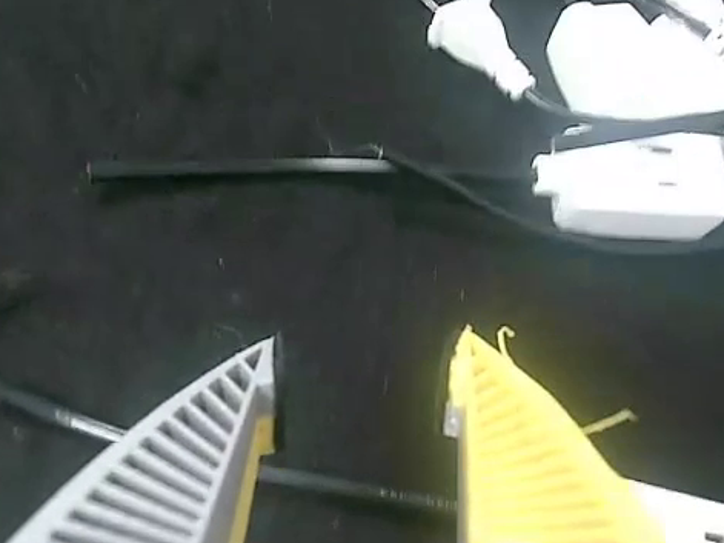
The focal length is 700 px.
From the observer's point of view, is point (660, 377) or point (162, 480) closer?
point (162, 480)

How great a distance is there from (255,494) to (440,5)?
17.6 cm

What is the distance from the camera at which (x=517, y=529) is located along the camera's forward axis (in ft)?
0.276

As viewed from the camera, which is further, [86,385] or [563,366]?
[563,366]

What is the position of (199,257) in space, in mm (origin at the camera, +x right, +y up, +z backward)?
(-45, 4, -194)

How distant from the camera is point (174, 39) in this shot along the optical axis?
225 mm

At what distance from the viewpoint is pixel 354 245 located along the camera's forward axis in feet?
0.664

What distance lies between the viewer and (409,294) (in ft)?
0.650

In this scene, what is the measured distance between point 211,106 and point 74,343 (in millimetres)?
83

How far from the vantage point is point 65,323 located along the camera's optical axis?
18.1 centimetres

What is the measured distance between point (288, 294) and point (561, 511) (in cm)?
11.8

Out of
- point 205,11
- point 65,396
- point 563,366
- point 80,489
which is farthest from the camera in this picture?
point 205,11

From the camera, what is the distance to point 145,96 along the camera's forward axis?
214mm

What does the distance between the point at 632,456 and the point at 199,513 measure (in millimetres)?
137

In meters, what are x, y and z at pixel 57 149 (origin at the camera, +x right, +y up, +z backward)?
(-0.088, 0.035, -0.202)

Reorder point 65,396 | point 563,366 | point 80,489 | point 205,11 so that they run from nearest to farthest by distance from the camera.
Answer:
point 80,489
point 65,396
point 563,366
point 205,11

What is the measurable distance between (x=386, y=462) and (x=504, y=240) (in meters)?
0.075

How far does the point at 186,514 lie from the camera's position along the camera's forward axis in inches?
3.39

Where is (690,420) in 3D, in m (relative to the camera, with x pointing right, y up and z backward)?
(0.090, -0.041, -0.194)

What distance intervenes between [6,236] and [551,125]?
0.549ft

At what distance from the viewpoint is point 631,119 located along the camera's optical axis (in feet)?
0.642

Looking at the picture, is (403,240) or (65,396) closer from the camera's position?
(65,396)

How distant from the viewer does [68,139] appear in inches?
8.03
